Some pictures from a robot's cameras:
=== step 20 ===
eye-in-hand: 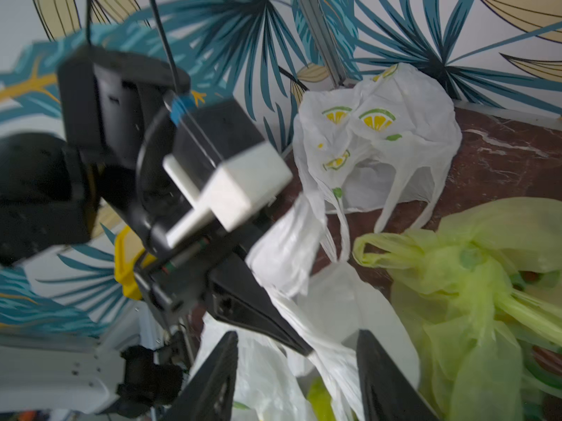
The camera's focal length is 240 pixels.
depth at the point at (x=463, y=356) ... 8.1 inches.
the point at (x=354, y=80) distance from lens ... 26.0 inches.
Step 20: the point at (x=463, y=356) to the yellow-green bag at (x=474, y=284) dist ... 2.5 inches.
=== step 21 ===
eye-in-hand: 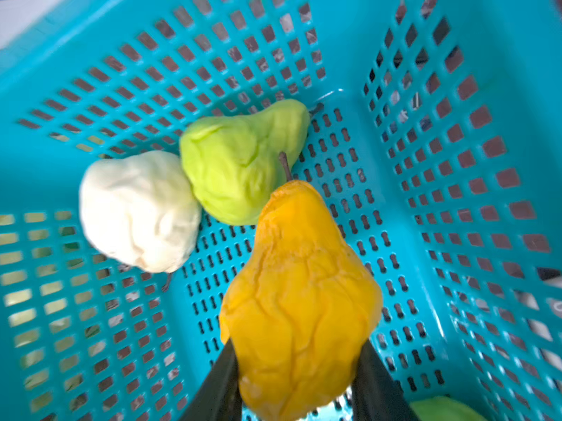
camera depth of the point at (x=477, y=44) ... 2.7 inches.
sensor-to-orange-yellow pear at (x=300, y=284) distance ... 3.2 inches.
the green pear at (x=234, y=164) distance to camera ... 5.0 inches.
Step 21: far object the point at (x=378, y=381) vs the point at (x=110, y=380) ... The point at (x=110, y=380).
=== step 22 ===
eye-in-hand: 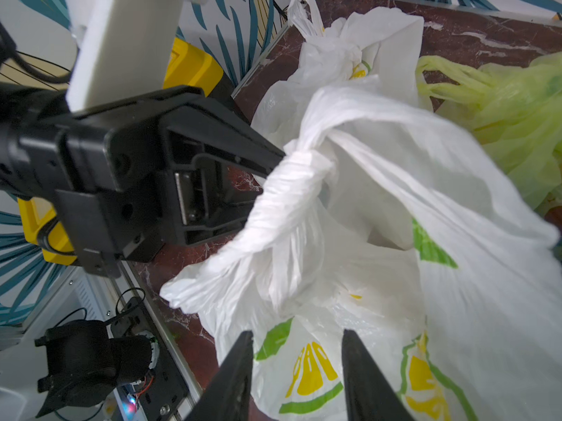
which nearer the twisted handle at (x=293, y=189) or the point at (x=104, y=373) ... The twisted handle at (x=293, y=189).
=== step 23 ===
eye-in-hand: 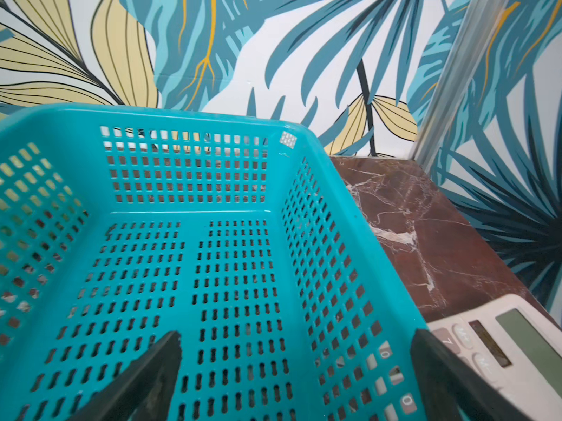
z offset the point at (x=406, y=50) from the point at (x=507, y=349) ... 8.2 inches.
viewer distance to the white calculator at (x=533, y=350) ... 6.7 inches.
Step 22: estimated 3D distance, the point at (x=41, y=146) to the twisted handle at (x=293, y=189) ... 3.3 inches.
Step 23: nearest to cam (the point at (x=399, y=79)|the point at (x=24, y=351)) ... The point at (x=24, y=351).
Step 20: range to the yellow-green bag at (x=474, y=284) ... 7.8 inches.
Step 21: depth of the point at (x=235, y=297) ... 3.3 inches.
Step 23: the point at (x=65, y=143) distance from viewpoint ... 9.3 inches.
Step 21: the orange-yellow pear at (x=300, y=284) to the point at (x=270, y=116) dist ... 3.9 inches.
